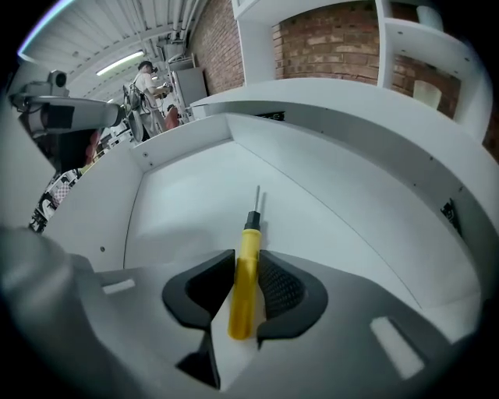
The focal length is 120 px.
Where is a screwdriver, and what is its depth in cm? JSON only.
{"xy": [247, 273], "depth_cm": 9.6}
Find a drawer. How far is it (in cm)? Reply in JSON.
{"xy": [180, 195], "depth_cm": 18.9}
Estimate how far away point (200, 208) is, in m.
0.165
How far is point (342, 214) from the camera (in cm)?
11.6
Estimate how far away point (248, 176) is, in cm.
20.6
